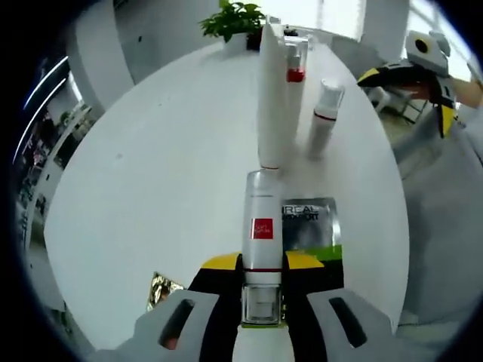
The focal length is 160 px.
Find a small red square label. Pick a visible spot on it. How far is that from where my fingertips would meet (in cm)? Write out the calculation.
Where the fingertips would meet: pixel (253, 247), depth ≈ 12.4 cm
Small red square label: pixel (262, 226), depth ≈ 11.2 cm
Ahead = object depth - fingertip depth = 11.2 - 12.4 = -1.2 cm
Right of the fingertips ≈ 0.6 cm
Down from the fingertips ≈ -2.1 cm
Straight-line distance = √(ahead² + right² + down²) = √((-1.2)² + 0.6² + (-2.1)²) = 2.5 cm
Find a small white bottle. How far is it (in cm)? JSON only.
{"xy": [326, 109], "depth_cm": 15.2}
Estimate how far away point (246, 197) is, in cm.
12.8
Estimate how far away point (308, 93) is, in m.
0.351
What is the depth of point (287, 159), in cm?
23.5
